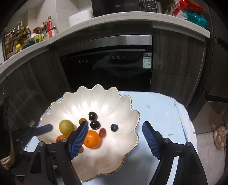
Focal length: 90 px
checking depth order, the orange at pixel (92,139) or the white scalloped bowl at pixel (125,111) nearer the camera? Tell me briefly.
=> Pretty sure it's the orange.
For my depth test, please say which of the surface at (56,75) and the light blue cloth at pixel (159,111) is the farther object. Tell me briefly.
=> The surface at (56,75) is farther.
Is the camera closer to the surface at (69,64) than to the surface at (141,143)? (yes/no)
=> No.
The black built-in appliance at pixel (108,68) and the surface at (95,133): which is further from the camera? Tell me briefly.
=> The black built-in appliance at pixel (108,68) is further away.
